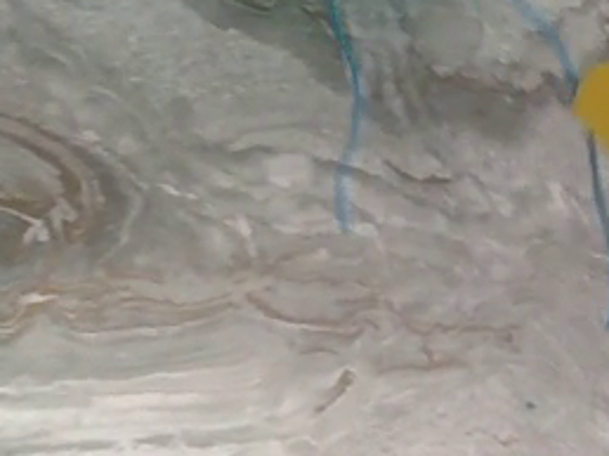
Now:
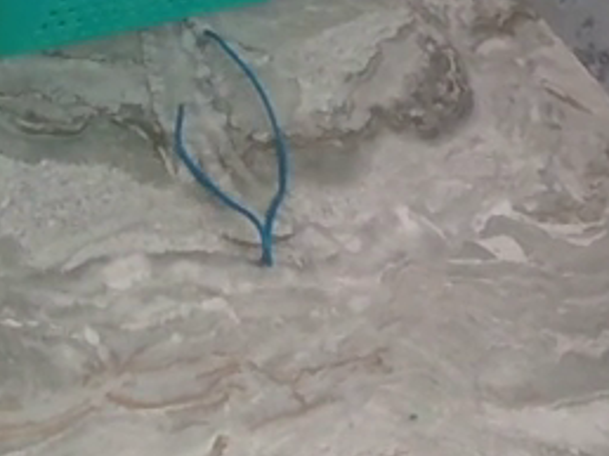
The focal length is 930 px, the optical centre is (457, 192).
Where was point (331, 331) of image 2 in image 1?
[469, 293]
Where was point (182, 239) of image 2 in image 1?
[347, 153]
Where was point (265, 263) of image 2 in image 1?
[420, 202]
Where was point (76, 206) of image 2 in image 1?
[254, 86]
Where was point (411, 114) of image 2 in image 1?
hidden
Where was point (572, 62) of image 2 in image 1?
out of view
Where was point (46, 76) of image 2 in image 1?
out of view
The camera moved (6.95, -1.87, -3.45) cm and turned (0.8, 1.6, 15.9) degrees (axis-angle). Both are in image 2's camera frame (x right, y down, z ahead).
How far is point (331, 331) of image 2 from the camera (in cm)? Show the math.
In image 1: (469, 293)
Lens distortion: small
Without the rotation = (469, 293) rotated by (-0.8, -1.6, -15.9) degrees = (472, 302)
Parallax in x = 472 - 331 = 141 px
Pixels from centre = 472 - 457 = 15 px
Depth = (focal length · move right - pixels from centre · move ahead) / parallax = (930 · 6.95 - 15 · (-3.45)) / 141 = (6463.5 - (-51.75)) / 141 = 6515.25 / 141 = 46.2 cm
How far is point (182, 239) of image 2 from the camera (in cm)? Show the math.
In image 1: (347, 153)
Lens distortion: small
Without the rotation = (347, 153) rotated by (-0.8, -1.6, -15.9) degrees = (316, 201)
Parallax in x = 316 - 182 = 134 px
Pixels from centre = 316 - 457 = -141 px
Depth = (focal length · move right - pixels from centre · move ahead) / parallax = (930 · 6.95 - (-141) · (-3.45)) / 134 = (6463.5 - 486.45) / 134 = 5977.05 / 134 = 44.6 cm
